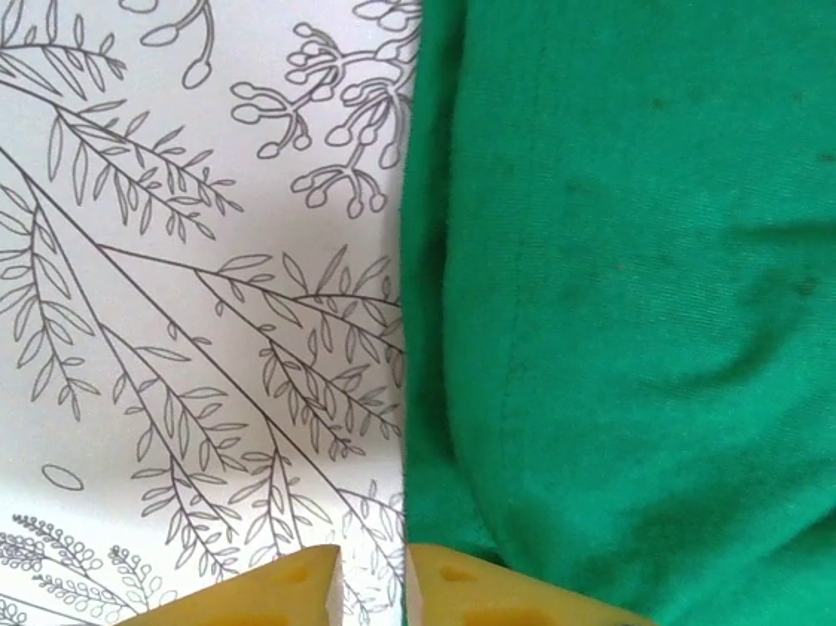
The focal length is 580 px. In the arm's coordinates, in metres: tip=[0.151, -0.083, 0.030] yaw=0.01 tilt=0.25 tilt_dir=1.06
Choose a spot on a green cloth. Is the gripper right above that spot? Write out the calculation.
Green cloth: pixel (619, 199)
Going straight down, the gripper lands at: (360, 504)
Offset right in the image ≈ 0.046 m
Offset up in the image ≈ 0.059 m
Image right, in the arm's axes = (cos(yaw), sin(yaw)) = (cos(0.01), sin(0.01)) = (1.000, 0.010)
Image up, in the arm's axes = (-sin(yaw), cos(yaw)) = (-0.010, 1.000)
Move = offset right · image right + offset up · image up = 0.046 · (1.000, 0.010) + 0.059 · (-0.010, 1.000) = (0.045, 0.059) m
Target = tip + move = (0.151, -0.083) + (0.045, 0.059) = (0.196, -0.024) m
Distance to move = √(0.045² + 0.059²) = 0.074 m
Lined up (within 0.02 m)? 0.074 ≥ 0.02, so no
